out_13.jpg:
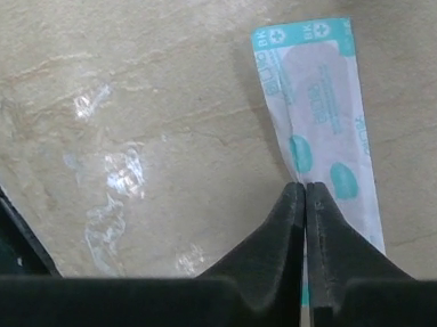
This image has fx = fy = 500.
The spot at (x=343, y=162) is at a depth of 14.6 centimeters.
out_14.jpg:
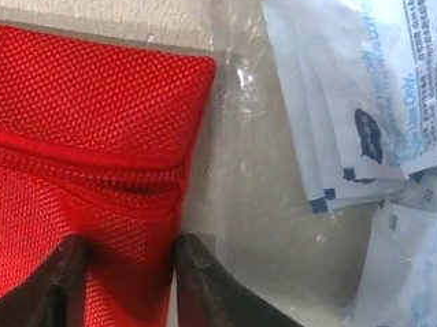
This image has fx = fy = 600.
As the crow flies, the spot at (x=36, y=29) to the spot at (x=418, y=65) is 8.1 centimeters.
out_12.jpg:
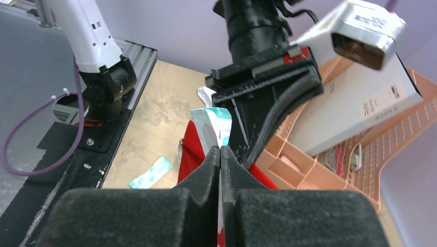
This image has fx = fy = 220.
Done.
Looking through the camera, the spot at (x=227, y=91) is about 21.5 centimeters away.
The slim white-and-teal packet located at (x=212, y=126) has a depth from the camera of 13.9 centimeters.
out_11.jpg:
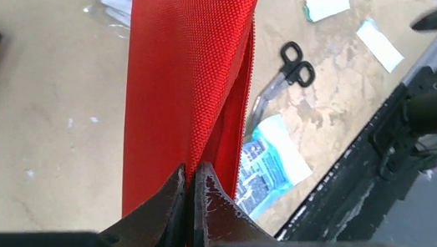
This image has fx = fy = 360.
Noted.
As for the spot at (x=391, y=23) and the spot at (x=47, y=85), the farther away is the spot at (x=391, y=23).
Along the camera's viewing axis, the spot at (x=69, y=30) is 33.1 centimeters out.
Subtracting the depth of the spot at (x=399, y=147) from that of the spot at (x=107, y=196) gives -20.1 centimeters.
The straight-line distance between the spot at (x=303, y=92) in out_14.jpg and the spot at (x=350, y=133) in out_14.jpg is 1.3 centimeters.
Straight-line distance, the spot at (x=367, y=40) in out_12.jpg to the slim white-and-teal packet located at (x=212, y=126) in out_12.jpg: 12.5 centimeters.
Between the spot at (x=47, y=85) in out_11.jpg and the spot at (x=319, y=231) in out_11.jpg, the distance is 35.4 centimeters.
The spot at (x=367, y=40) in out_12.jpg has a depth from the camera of 15.5 centimeters.
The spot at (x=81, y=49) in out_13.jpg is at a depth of 16.1 centimeters.
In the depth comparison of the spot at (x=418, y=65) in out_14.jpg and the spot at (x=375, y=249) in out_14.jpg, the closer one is the spot at (x=418, y=65) in out_14.jpg.
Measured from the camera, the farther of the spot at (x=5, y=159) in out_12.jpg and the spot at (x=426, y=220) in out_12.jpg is the spot at (x=426, y=220) in out_12.jpg.
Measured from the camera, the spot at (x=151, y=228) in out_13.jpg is 16.0 centimeters away.
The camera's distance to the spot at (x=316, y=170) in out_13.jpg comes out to 14.7 centimeters.
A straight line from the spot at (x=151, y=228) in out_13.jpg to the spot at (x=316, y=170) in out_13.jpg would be 5.4 centimeters long.
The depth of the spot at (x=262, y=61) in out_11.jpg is 43.9 centimeters.
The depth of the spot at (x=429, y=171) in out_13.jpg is 14.7 centimeters.
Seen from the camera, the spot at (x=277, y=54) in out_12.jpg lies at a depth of 18.4 centimeters.
